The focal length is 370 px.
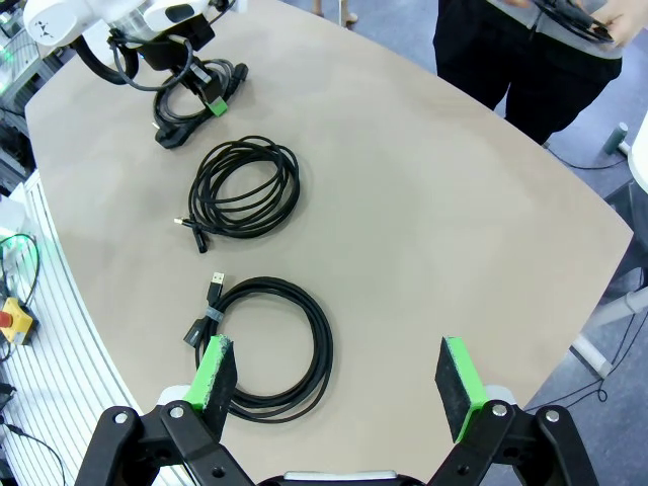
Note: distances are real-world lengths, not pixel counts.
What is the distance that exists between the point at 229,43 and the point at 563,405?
1.46 metres

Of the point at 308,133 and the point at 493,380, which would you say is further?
the point at 308,133

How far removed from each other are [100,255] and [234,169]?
238 millimetres

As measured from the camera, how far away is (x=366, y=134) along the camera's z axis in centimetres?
46.3

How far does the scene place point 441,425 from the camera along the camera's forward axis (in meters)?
0.33

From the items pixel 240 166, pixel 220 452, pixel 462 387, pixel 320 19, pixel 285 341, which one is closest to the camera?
pixel 220 452

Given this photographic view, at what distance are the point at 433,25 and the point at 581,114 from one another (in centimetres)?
97.5

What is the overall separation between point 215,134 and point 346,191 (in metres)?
0.23

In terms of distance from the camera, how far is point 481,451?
0.247ft

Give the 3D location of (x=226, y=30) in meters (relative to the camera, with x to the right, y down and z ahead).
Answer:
(-0.194, -0.429, 0.608)

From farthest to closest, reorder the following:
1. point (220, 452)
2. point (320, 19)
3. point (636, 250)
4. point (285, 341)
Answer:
point (636, 250) > point (320, 19) > point (285, 341) > point (220, 452)

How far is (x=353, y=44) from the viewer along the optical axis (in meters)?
0.53

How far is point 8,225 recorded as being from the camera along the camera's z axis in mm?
673

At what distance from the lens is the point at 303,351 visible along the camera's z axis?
37.8cm

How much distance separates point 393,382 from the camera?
13.89 inches

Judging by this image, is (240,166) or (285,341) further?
(240,166)

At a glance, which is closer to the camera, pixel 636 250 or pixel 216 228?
pixel 216 228

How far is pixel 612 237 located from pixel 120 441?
1.661 feet

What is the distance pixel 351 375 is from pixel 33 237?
0.85 meters

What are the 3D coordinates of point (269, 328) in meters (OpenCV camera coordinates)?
(-0.061, 0.085, 0.393)

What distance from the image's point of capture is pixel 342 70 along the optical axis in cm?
51.4

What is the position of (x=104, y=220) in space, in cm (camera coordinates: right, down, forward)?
(-33.8, -4.7, 48.9)

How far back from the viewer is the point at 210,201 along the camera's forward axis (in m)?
0.44
